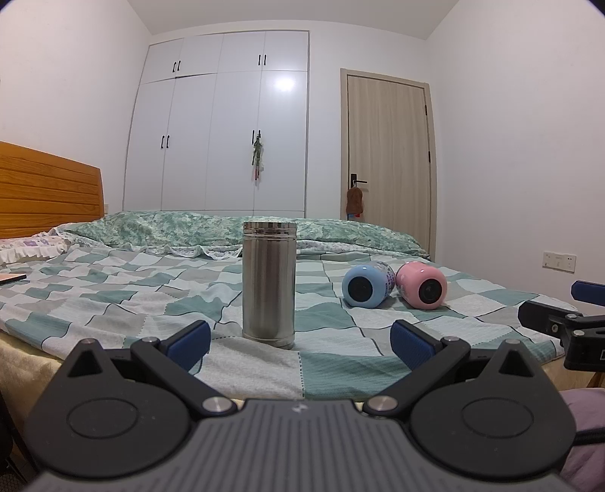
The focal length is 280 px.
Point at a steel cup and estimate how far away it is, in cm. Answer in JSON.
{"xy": [269, 284], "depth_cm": 30.7}
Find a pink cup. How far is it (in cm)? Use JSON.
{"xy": [422, 286], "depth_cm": 46.6}
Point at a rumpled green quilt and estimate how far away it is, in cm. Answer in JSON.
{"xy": [227, 227], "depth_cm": 126.2}
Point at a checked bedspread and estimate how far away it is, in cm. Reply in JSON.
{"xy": [114, 291], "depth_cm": 45.9}
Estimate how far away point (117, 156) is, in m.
2.08
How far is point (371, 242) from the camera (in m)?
1.20
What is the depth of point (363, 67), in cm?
228.0
